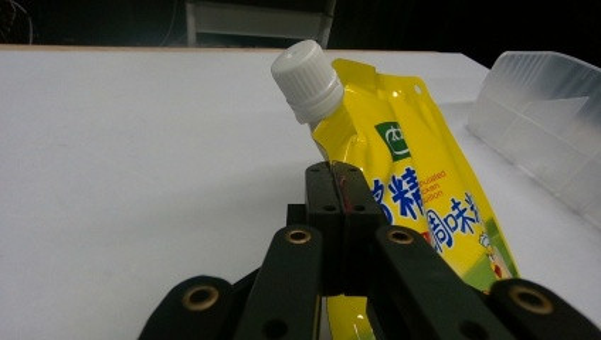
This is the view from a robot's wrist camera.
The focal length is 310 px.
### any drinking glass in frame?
No, none in view.

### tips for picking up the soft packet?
Grip it gently around the body so you don't squeeze the contents hard, and keep the spout end up.

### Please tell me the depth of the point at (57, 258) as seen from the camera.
0.177 metres

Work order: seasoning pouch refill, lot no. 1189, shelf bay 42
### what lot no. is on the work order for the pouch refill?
The lot number is 1189.

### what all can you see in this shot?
A yellow spouted pouch, a clear plastic container and black gripper fingers over a white tabletop.

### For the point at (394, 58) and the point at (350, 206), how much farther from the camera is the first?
0.452 metres

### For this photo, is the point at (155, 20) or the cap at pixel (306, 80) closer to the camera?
the cap at pixel (306, 80)

